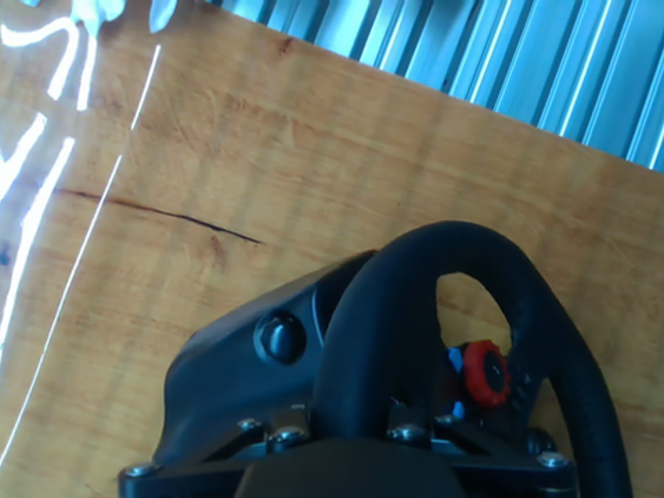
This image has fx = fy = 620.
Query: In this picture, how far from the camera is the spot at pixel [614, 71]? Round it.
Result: 20 in
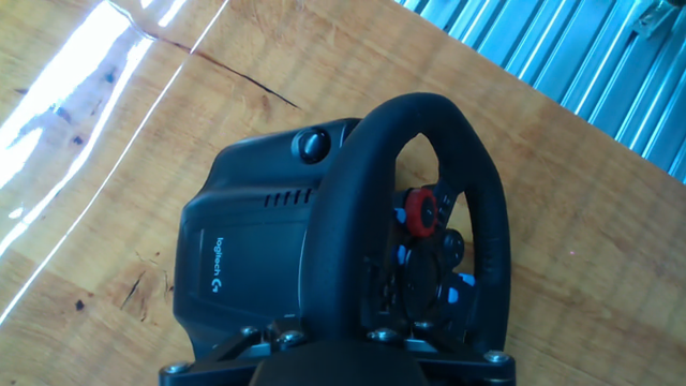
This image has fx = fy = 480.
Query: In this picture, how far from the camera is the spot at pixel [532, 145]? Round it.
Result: 22 in
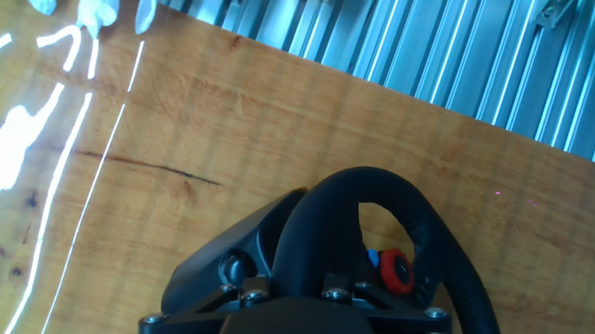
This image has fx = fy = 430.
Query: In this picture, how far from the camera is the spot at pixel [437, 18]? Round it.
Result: 20 in
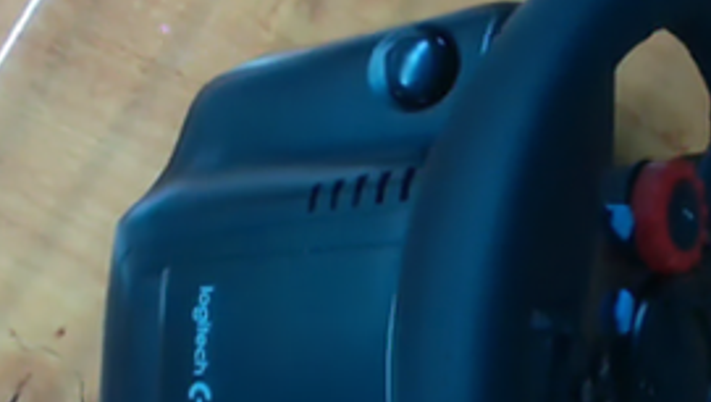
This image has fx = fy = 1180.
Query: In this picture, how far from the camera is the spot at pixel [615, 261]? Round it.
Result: 13 in
